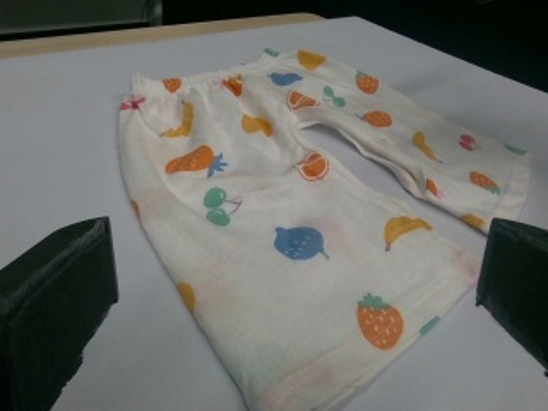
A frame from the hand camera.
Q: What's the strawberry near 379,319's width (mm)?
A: Approx. 24 mm
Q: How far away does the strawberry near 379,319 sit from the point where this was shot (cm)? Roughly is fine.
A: Approx. 18 cm
